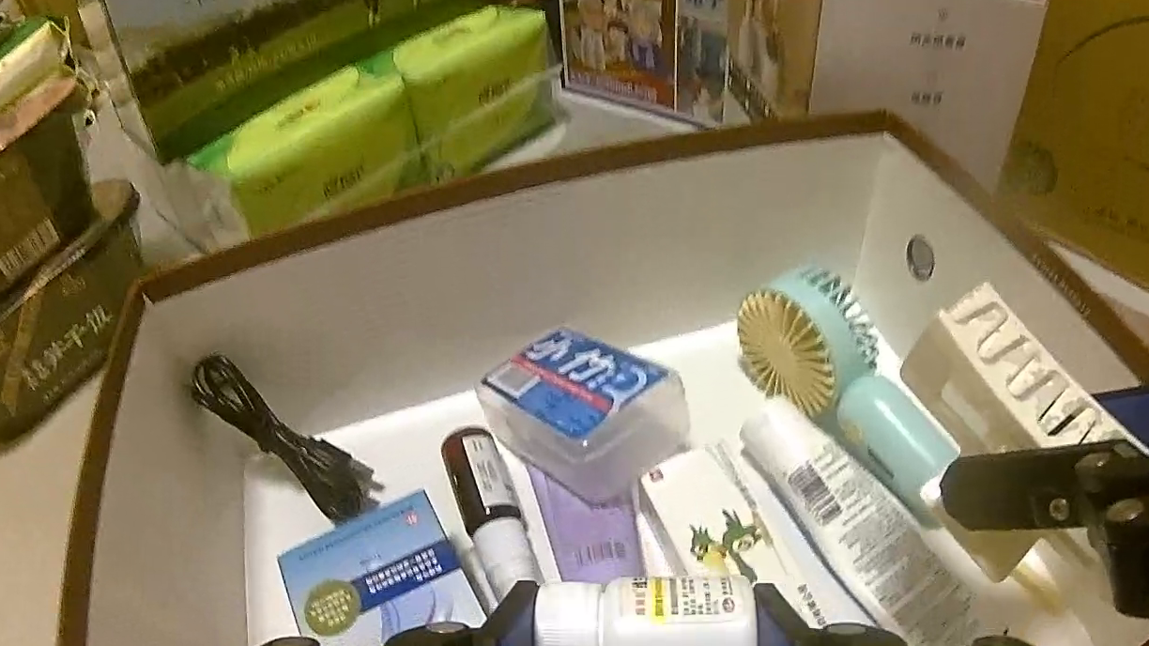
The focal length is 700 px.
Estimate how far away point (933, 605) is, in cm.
24.6
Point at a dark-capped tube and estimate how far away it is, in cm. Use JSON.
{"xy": [487, 504], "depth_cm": 27.1}
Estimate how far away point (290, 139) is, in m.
0.34
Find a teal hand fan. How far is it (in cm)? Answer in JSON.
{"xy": [840, 367], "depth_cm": 28.7}
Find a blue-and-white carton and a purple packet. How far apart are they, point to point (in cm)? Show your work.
Blue-and-white carton: at (375, 573), depth ~ 23.1 cm
Purple packet: at (587, 532), depth ~ 26.4 cm
Offset across the image ~ 7.4 cm
Depth offset = 26.4 - 23.1 = 3.3 cm
Total distance = sqrt(offset across the image**2 + depth offset**2) = sqrt(7.4**2 + 3.3**2) = 8.1 cm
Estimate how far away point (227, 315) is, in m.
0.25
